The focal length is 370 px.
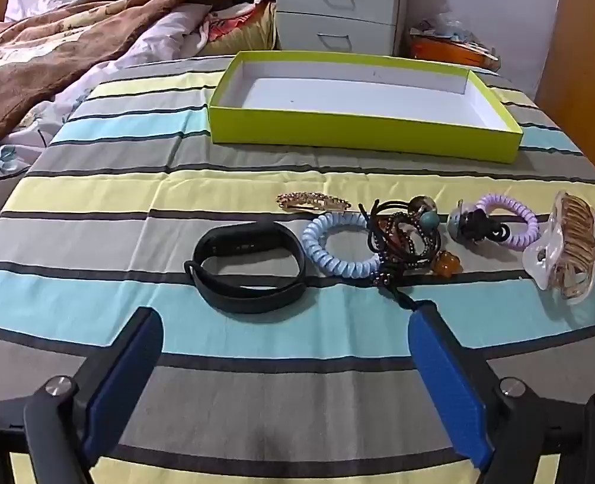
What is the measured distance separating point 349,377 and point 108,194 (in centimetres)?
21.2

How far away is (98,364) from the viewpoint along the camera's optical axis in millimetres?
78

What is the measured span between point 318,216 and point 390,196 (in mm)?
57

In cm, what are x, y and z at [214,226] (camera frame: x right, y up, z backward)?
(-5.3, 0.9, -22.9)

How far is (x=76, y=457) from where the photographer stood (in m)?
0.05

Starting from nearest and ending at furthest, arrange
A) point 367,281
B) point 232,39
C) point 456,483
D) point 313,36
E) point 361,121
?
point 456,483, point 367,281, point 361,121, point 232,39, point 313,36

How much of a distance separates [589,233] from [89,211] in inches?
13.32

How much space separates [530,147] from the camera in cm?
31.2

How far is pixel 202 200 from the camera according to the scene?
24.6 centimetres

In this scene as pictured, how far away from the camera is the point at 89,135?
30.8cm

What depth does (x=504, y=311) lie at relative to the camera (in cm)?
18.9

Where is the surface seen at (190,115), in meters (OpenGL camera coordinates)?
(-0.104, 0.122, -0.327)

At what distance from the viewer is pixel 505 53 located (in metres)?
1.18

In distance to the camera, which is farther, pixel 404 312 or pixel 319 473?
pixel 404 312

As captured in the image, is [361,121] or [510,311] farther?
[361,121]

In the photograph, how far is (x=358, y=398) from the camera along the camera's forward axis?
6.19 inches

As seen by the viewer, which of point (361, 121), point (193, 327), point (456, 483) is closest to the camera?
point (456, 483)

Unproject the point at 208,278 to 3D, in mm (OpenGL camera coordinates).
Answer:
(-46, -19, -187)

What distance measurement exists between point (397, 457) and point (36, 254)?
0.816 feet

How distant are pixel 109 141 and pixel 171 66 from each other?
0.19m

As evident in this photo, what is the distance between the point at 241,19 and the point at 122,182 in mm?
932

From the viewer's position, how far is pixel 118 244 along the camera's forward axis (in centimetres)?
21.6
